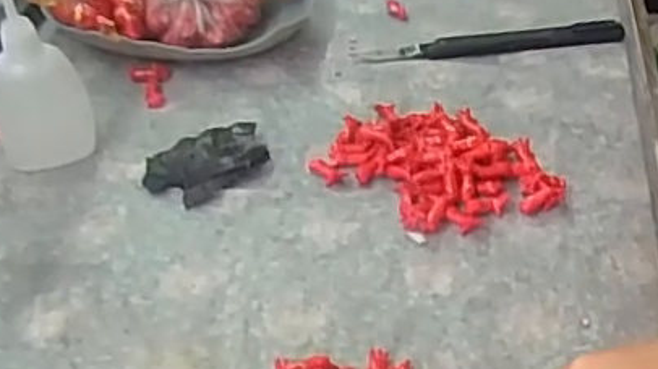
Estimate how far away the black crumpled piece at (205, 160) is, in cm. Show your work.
Edge pixels: (144, 188), (256, 125)
Real size: about 6.6 cm
Size in the image = sqrt((256 - 144)^2 + (188 - 125)^2) = 129 px
Focal length: about 920 px
Distance from the camera = focal length * real size / size in the image = 920 * 6.6 / 129 = 47.1 cm
